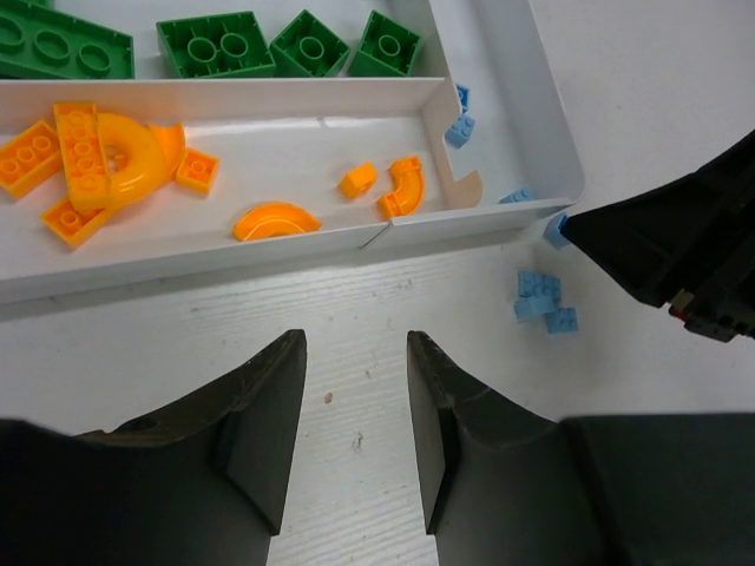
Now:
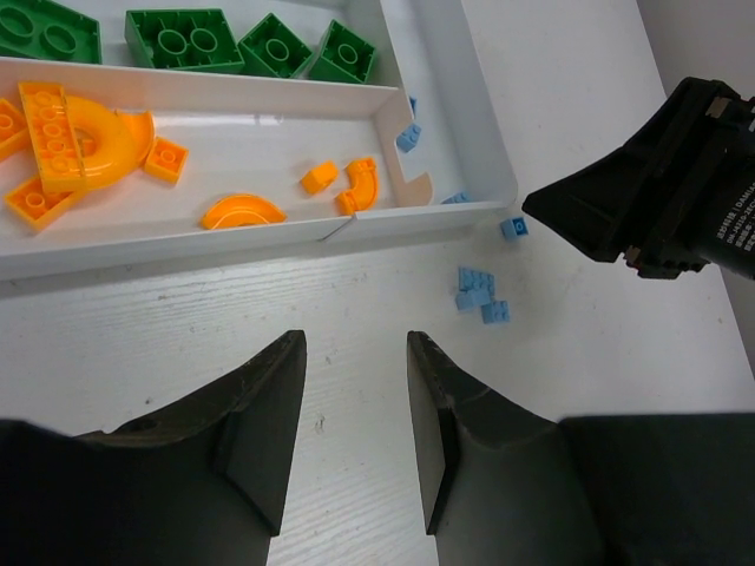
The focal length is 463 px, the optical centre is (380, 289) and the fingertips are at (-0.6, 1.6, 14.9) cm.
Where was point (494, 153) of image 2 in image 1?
[559, 144]
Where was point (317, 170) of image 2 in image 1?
[355, 173]
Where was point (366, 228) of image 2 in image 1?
[409, 233]
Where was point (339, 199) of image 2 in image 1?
[380, 203]
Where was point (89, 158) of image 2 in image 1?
[119, 174]
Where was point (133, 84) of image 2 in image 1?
[164, 96]
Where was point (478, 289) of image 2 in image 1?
[541, 295]
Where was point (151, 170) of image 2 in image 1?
[183, 182]
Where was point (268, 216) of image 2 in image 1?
[302, 224]
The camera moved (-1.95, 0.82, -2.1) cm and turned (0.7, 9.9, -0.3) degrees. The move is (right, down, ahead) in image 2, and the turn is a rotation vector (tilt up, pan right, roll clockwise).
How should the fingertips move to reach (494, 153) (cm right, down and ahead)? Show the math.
Match in image 1: (559, 144)
Lens distortion: small
Corrected for the turn = (559, 144) rotated by (-0.7, -9.9, 0.3) degrees = (472, 158)
Shift in x = 472 - 494 = -22 px
Pixels from centre = 472 - 380 = 92 px
Depth = (focal length · move right - pixels from centre · move ahead) / shift = (463 · (-1.95) - 92 · (-2.1)) / (-22) = (-902.85 - (-193.2)) / (-22) = -709.65 / (-22) = 32.3 cm
Right of the camera = (x - centre x) · depth / focal length = (494 - 380) · 32.3 / 463 = 8.0 cm
Down from the camera = (y - centre y) · depth / focal length = (153 - 289) · 32.3 / 463 = -9.5 cm
Offset = (right, down, depth) - fingertips = (8.0, -9.5, 32.3) - (-0.6, 1.6, 14.9) = (8.6, -11.1, 17.4) cm
Between the fingers? no
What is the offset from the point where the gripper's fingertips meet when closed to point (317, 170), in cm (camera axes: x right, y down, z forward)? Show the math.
Match in image 1: (355, 173)
Lens distortion: small
Corrected for the turn = (355, 173) rotated by (-0.7, -9.9, 0.3) degrees = (274, 176)
Shift in x = 274 - 317 = -43 px
Pixels from centre = 274 - 380 = -106 px
Depth = (focal length · move right - pixels from centre · move ahead) / shift = (463 · (-1.95) - (-106) · (-2.1)) / (-43) = (-902.85 - 222.6) / (-43) = -1125.45 / (-43) = 26.2 cm
Right of the camera = (x - centre x) · depth / focal length = (317 - 380) · 26.2 / 463 = -3.6 cm
Down from the camera = (y - centre y) · depth / focal length = (170 - 289) · 26.2 / 463 = -6.7 cm
Offset = (right, down, depth) - fingertips = (-3.6, -6.7, 26.2) - (-0.6, 1.6, 14.9) = (-3.0, -8.3, 11.3) cm
Between the fingers? no
